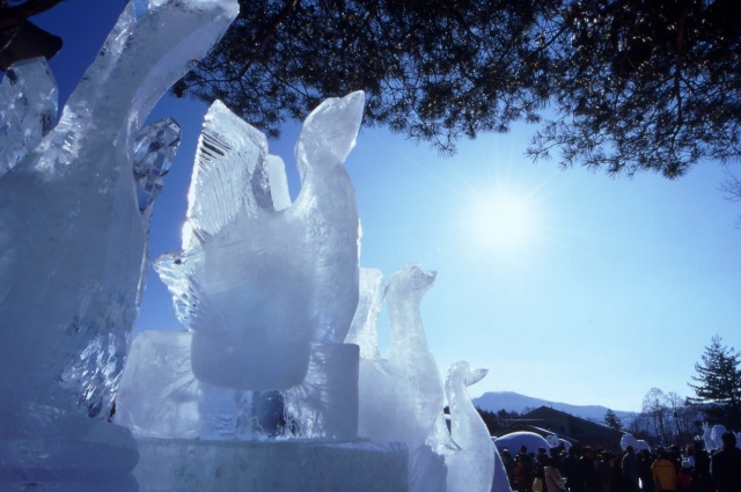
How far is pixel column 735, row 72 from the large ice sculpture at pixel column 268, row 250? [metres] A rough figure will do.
2.25 metres

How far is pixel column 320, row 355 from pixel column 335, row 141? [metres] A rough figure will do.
0.91 metres

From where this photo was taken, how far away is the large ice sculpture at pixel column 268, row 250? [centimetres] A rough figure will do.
327 centimetres

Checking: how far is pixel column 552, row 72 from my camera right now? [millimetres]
3497 millimetres

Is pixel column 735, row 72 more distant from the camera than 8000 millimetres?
no

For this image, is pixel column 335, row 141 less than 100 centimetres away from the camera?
no

